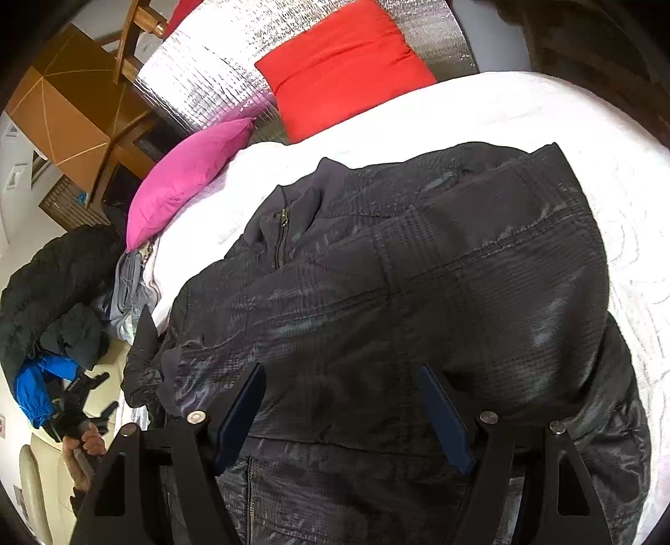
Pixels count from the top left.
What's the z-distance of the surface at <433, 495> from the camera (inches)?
Looks like 3.7 inches.
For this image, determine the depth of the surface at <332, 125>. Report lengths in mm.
It's roughly 488 millimetres from the lens.
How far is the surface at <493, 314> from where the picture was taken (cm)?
Roughly 11.1 centimetres from the viewpoint.
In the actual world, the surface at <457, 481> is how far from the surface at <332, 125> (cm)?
Looks like 62.2 centimetres.
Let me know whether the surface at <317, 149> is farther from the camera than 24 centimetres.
Yes
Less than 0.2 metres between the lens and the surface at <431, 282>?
Yes
